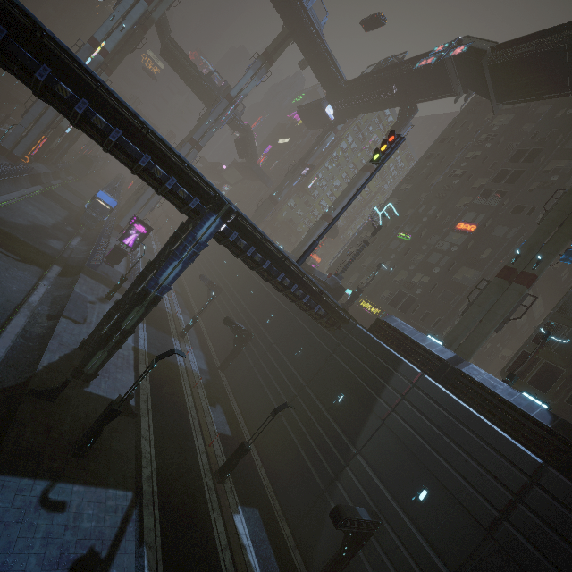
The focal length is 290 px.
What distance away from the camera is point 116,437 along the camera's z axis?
535 inches

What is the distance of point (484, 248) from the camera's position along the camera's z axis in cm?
3025

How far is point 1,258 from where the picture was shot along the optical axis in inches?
817

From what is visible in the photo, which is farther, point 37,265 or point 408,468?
point 37,265

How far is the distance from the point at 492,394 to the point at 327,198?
211 feet

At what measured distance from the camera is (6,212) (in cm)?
2734

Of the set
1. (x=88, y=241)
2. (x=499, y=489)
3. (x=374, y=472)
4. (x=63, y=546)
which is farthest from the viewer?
(x=88, y=241)

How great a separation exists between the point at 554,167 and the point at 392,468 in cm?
3524

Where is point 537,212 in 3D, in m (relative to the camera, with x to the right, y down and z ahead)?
(25.32, -7.42, 28.78)

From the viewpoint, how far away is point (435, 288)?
30.9 m

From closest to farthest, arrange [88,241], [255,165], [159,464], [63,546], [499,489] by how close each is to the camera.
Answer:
[63,546] < [499,489] < [159,464] < [88,241] < [255,165]

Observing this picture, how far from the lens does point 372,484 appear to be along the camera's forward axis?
15.1 metres

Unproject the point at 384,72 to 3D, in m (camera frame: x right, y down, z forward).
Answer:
(13.50, -29.14, 39.09)

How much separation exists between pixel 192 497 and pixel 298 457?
723 cm

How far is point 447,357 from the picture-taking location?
16.8m

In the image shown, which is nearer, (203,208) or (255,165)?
(203,208)

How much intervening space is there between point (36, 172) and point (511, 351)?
243 ft

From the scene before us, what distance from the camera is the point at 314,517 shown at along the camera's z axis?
16.2 metres

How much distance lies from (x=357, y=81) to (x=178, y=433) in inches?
2018

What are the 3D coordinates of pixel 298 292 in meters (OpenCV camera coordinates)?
(0.80, 0.44, 18.95)

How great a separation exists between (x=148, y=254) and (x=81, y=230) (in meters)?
12.6

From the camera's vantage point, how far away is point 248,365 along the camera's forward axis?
26.7 meters

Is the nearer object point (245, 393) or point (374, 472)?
point (374, 472)
